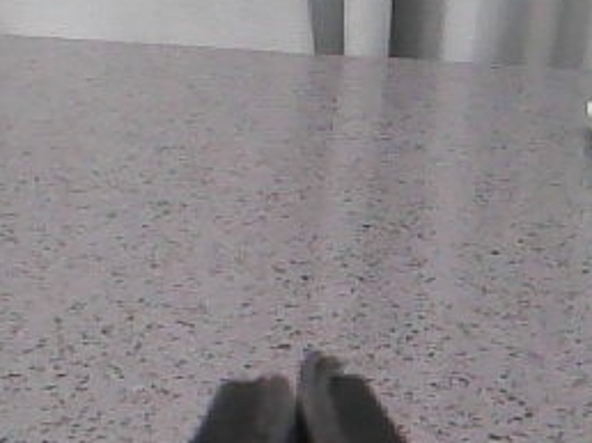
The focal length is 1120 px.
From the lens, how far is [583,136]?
53.0cm

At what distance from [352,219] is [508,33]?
0.938ft

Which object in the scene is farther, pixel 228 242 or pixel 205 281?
pixel 228 242

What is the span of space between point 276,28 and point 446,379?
0.369m

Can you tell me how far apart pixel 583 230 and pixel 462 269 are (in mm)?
65

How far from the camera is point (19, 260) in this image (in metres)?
0.375

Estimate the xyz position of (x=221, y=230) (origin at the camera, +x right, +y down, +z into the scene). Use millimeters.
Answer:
(-27, 3, 407)

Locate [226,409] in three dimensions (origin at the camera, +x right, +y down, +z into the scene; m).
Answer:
(-0.007, 0.019, 0.112)

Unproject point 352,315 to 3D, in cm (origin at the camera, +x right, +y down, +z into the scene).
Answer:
(1.7, 2.9, 35.0)

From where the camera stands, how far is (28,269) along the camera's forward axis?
37.0 cm

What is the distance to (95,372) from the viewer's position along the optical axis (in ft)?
1.020

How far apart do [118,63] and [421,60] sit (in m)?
0.174

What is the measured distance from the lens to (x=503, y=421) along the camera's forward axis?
29.9 cm

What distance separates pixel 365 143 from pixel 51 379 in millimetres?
234

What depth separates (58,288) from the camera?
0.358 meters

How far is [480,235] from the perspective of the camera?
41.4 cm

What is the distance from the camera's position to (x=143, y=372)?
0.312 metres

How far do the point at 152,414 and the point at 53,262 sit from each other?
0.330 feet

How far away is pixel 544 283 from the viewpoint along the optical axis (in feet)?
1.243
